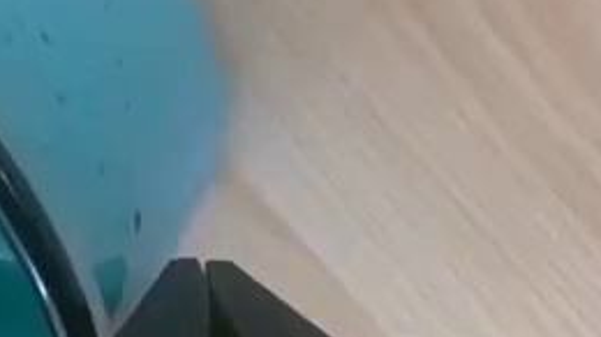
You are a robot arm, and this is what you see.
How far away from the viewer does the spot at (479, 144) sit (m)? A rough figure will do. Roughly 0.16 m
What's the distance between the spot at (481, 84) and the spot at (451, 183) (m)? A rough figure will do. Roughly 0.02 m
How far does the camera sit from the spot at (481, 84) (m)? A rough figure will do. Roughly 0.16 m
